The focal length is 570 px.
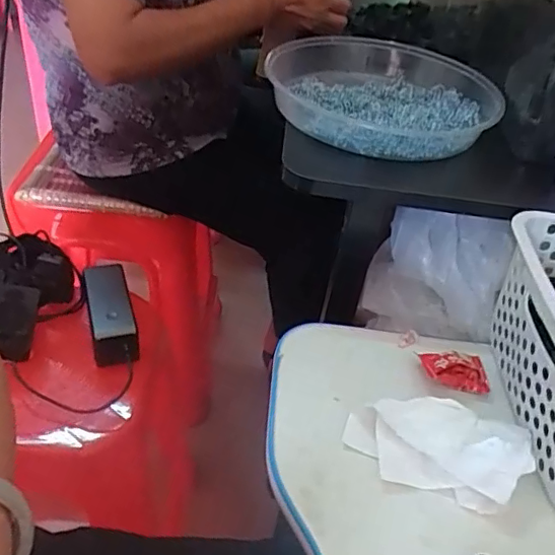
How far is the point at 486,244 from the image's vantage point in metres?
0.518

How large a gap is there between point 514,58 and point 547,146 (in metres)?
0.184

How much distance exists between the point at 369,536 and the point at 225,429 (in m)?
0.903

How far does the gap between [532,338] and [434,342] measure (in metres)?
0.098

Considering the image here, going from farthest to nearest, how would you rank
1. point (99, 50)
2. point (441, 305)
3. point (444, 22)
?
point (444, 22), point (99, 50), point (441, 305)

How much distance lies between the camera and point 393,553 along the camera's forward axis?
0.340m

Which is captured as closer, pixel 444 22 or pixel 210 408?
pixel 444 22

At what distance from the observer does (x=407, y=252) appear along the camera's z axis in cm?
55.9

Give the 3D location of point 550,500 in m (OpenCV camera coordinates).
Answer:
(0.180, 0.148, 0.382)

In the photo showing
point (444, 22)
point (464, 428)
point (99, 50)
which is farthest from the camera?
point (444, 22)

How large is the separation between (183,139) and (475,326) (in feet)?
1.710

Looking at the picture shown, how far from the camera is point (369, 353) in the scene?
479 millimetres

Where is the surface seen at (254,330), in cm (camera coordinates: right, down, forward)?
(-6.1, 13.7, 148.1)

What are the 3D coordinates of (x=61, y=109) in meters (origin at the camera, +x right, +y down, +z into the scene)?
(-0.320, -0.249, 0.841)

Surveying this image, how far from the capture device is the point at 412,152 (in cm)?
53.1

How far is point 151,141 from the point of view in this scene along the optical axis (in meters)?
0.838

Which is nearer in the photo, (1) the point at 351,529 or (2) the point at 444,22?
(1) the point at 351,529

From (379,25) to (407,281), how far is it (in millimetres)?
528

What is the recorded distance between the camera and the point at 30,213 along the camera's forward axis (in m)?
0.948

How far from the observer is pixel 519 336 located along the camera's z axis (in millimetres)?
426

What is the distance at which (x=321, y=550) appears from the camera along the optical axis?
338 mm

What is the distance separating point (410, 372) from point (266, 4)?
52.1 cm

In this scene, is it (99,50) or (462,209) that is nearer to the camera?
(462,209)
